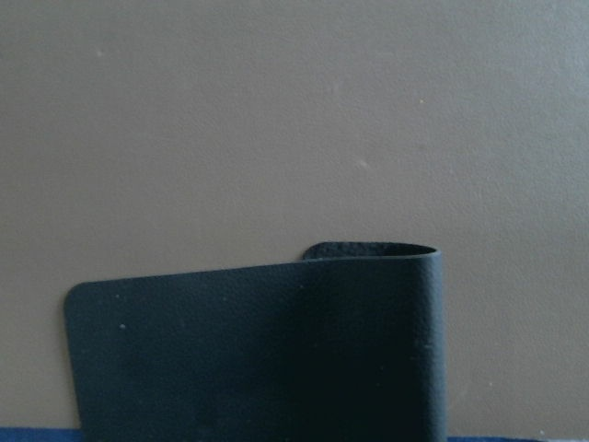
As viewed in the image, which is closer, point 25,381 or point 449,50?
point 449,50

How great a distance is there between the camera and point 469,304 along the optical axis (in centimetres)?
16.0

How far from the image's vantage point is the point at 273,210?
0.16 meters

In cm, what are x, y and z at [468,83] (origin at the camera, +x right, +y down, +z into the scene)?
(6.3, -5.0, 15.5)

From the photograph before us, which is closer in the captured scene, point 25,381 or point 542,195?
point 542,195

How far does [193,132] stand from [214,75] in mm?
23

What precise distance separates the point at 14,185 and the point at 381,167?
0.487ft

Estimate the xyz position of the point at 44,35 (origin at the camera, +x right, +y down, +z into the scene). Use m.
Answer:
(-0.100, -0.073, 0.169)

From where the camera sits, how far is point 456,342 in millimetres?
161

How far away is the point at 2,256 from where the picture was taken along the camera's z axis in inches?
6.95

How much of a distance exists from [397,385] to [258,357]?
52 millimetres

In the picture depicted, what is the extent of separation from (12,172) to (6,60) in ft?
0.15

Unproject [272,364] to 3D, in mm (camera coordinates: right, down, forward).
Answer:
(-9, 55, 163)

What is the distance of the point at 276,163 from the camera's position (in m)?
0.16

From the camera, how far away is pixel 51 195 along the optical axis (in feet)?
0.57

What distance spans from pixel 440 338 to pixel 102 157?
0.482 ft

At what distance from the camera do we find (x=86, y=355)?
0.17m

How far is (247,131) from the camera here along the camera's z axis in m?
0.16

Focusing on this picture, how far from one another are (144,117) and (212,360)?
0.10m

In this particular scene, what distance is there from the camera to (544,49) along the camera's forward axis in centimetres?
15.2
